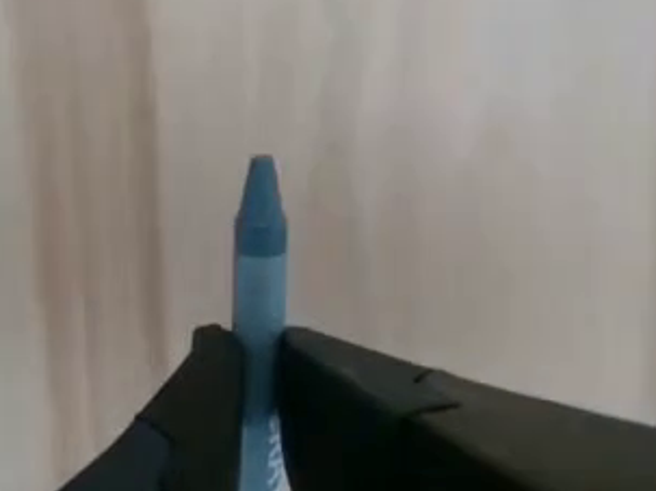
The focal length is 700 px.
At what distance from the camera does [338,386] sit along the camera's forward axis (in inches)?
3.20

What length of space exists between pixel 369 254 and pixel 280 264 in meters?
0.037

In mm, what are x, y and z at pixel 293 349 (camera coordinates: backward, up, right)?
(-95, -14, -5)

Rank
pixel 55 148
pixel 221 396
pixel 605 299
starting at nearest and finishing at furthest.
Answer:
pixel 221 396, pixel 55 148, pixel 605 299

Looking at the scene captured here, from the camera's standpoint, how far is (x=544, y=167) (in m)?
0.136

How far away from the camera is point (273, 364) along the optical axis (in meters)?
0.101

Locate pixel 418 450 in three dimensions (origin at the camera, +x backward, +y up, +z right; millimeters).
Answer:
(-66, -18, 8)

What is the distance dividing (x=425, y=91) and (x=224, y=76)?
36 millimetres

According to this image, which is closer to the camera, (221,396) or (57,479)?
(221,396)

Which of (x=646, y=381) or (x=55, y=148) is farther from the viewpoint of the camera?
(x=646, y=381)

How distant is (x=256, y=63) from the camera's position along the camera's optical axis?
124 millimetres

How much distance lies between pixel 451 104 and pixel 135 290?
6.8 centimetres

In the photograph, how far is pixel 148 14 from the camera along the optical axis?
12.0cm

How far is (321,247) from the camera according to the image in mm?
133

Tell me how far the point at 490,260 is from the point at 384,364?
0.178 ft

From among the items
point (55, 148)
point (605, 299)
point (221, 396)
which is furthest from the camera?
point (605, 299)

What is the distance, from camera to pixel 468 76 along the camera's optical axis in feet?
0.428

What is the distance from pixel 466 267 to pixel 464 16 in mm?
46

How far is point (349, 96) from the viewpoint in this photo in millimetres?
128

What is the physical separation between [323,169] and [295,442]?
5.2 cm

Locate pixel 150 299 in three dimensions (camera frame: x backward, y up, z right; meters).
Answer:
(-0.130, -0.010, -0.034)

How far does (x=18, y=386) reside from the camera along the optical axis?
13.0 centimetres

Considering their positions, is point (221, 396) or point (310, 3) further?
point (310, 3)
